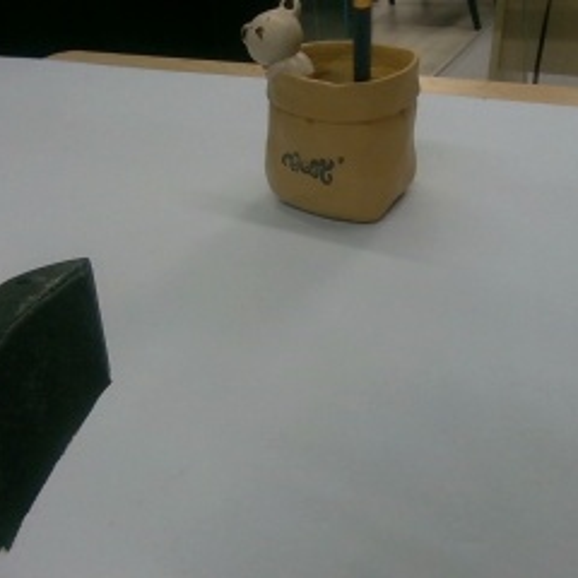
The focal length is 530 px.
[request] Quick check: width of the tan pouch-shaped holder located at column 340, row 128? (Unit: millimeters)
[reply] About 76 mm across.
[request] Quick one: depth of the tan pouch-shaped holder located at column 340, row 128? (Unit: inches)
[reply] 10.0 in.
